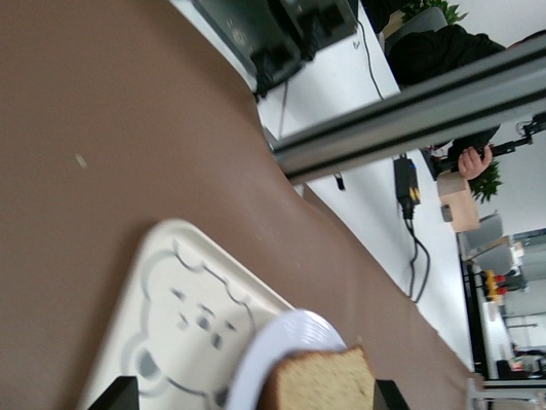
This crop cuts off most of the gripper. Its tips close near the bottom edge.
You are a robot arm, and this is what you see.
**How far is it, along the gripper's heading, from the fingertips to the bread at x=316, y=397?**
12.6cm from the fingertips.

**How far forward is the plate at x=294, y=332, measured from the fingertips along where the gripper points?**
Roughly 15.4cm ahead of the tips.

**Is the bread at x=316, y=397 further left than the gripper is? Yes or no?**
no

